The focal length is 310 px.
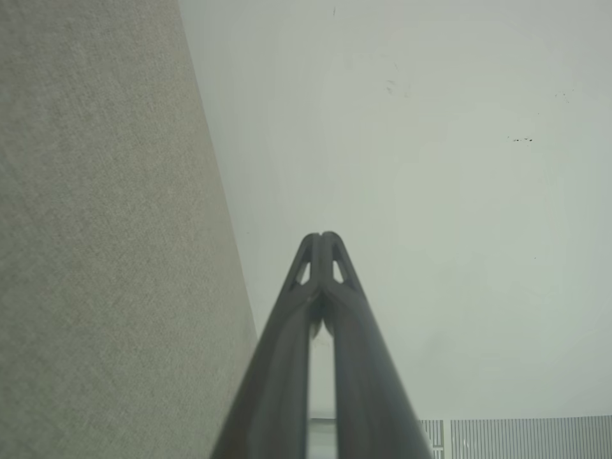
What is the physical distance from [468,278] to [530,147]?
0.346m

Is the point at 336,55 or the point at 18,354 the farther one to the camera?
the point at 336,55

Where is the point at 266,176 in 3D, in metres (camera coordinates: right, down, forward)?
(-0.076, -0.104, 0.614)

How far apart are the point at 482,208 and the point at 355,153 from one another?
30.5 cm

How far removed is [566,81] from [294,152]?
1.609 ft

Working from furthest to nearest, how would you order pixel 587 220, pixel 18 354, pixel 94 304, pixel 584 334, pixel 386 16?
1. pixel 584 334
2. pixel 587 220
3. pixel 386 16
4. pixel 94 304
5. pixel 18 354

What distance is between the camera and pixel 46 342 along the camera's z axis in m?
0.157

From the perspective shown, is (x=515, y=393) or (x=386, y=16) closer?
(x=386, y=16)

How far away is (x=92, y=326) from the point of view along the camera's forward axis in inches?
7.21

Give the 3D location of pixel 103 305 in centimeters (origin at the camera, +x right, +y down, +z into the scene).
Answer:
(-11.8, 4.4, 19.1)

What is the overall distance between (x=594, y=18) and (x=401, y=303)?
691mm

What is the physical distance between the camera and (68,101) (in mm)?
166

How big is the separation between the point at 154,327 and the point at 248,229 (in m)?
0.460

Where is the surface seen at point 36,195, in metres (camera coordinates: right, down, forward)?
(-0.124, -0.016, 0.150)

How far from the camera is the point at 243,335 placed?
45.1cm

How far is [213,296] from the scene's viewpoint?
13.58 inches

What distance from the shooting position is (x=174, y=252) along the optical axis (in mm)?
268

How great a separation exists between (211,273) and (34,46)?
23.8 centimetres

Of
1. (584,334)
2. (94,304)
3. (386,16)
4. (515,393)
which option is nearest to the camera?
(94,304)

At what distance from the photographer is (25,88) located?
14.3 centimetres

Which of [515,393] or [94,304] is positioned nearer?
[94,304]

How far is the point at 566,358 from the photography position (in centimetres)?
83.4

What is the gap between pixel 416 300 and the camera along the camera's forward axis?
0.802m
